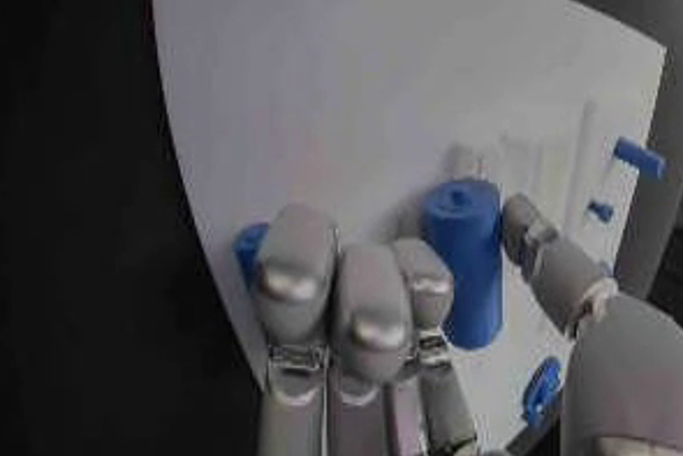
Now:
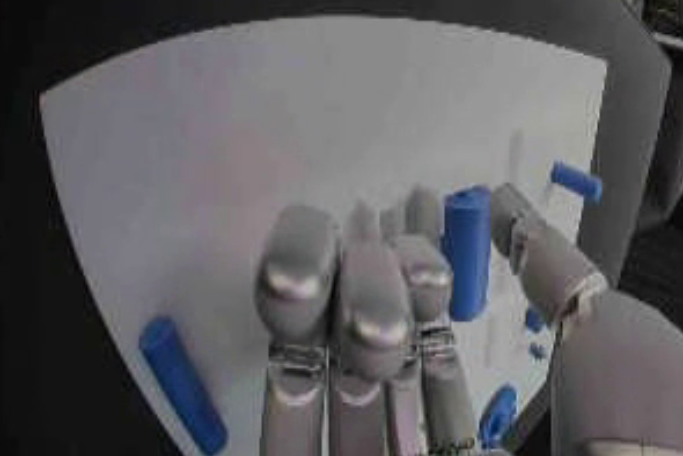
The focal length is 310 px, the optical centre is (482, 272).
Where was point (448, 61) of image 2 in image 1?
[533, 22]
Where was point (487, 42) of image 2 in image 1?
[566, 11]
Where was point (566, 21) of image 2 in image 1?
[631, 2]
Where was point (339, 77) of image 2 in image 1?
[439, 19]
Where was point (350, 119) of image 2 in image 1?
[446, 61]
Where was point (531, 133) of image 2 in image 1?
[597, 105]
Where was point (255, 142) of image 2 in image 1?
[357, 67]
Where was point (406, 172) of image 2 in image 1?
[490, 123]
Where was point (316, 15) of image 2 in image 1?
out of view
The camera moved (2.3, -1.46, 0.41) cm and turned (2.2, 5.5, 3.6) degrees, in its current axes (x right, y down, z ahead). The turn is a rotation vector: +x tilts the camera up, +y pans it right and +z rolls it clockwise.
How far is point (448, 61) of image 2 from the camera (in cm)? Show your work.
In image 1: (533, 22)
Lens distortion: too large to triangulate
Depth by eye ≈ 13.9 cm
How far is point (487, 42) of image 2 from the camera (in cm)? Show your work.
In image 1: (566, 11)
Lens distortion: too large to triangulate
Depth by eye ≈ 15.2 cm
